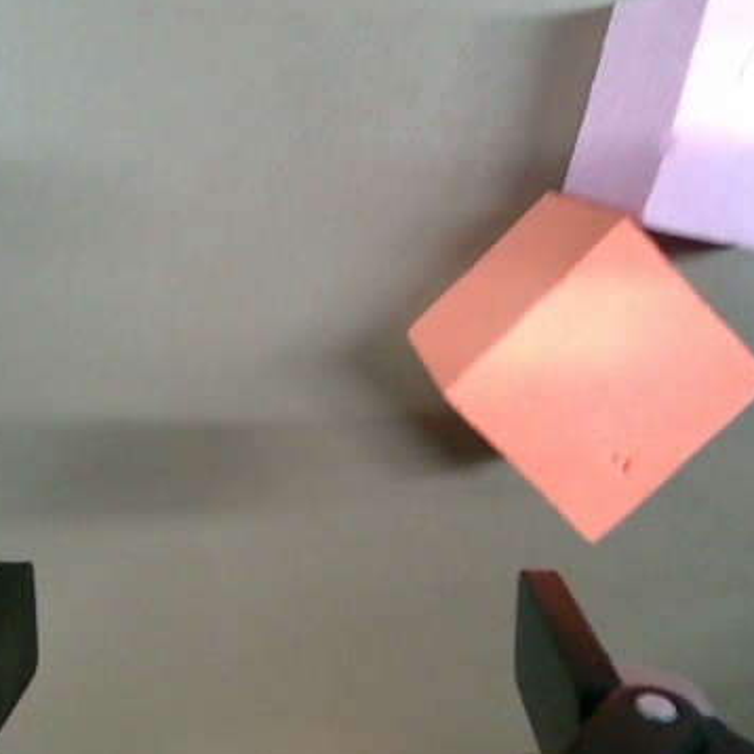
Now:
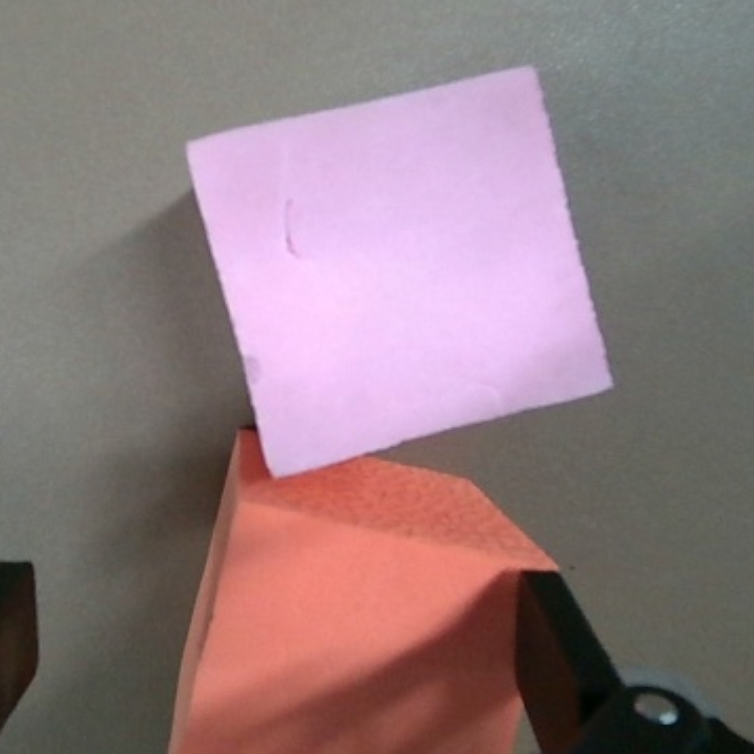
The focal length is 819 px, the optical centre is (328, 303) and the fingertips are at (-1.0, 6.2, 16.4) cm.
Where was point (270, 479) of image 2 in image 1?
[639, 222]
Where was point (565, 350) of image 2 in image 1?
out of view
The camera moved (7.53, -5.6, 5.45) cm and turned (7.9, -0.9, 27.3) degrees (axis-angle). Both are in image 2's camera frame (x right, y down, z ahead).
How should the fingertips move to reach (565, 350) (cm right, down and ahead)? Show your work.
Match in image 1: out of view, so can't triangulate
Depth by eye: about 14.4 cm
Right of the camera = (x - centre x) * depth / focal length = (565 - 328) * 14.4 / 819 = 4.2 cm
Down from the camera = (y - centre y) * depth / focal length = (350 - 303) * 14.4 / 819 = 0.8 cm
From the fingertips = (right, down, depth) - fingertips = (4.2, 0.8, 14.4) - (-1.0, 6.2, 16.4) = (5.2, -5.4, -2.0) cm
Between the fingers? no
